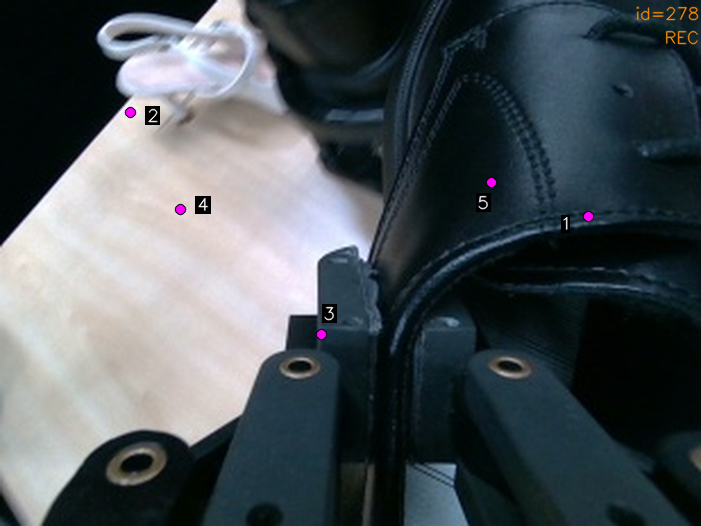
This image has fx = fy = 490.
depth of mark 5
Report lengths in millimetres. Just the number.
84

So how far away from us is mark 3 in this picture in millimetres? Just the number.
83

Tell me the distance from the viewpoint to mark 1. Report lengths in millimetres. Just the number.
77

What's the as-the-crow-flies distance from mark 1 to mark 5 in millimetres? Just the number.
16

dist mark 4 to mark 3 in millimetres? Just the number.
392

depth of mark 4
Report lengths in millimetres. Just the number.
440

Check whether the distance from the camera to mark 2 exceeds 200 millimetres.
Yes

